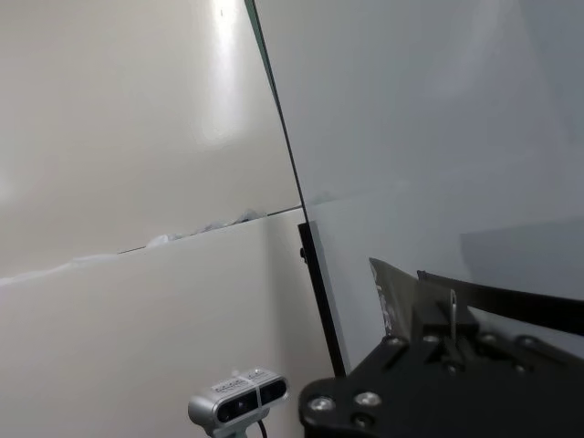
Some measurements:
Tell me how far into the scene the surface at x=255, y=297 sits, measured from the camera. 41.7 inches.
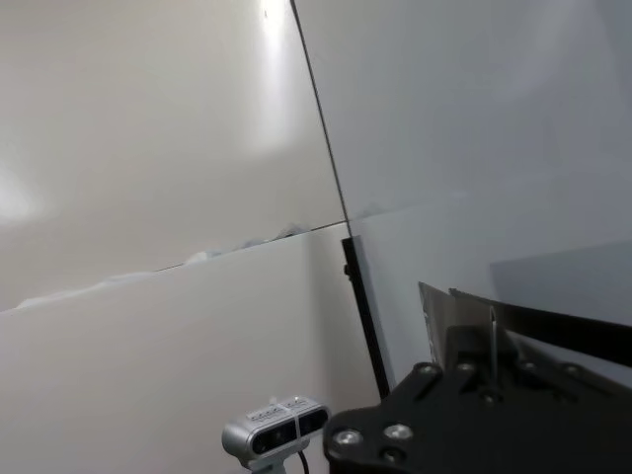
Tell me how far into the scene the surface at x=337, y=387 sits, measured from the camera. 41.5 inches.
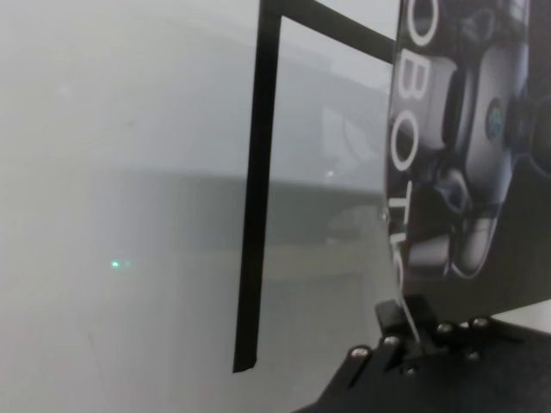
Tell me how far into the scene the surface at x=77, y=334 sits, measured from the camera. 8.6 inches.
